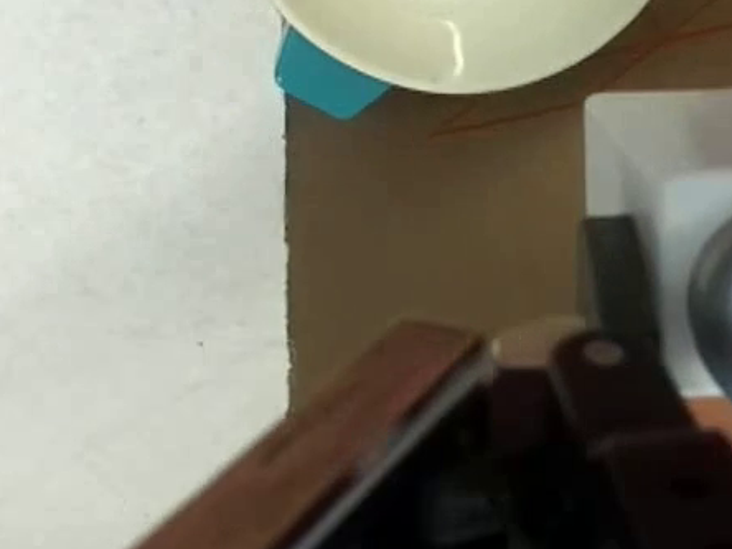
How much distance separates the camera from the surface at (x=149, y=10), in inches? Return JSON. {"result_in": 47.6}
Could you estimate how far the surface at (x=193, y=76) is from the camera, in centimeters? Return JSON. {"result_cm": 125.2}
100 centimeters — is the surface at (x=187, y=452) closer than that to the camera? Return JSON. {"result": false}
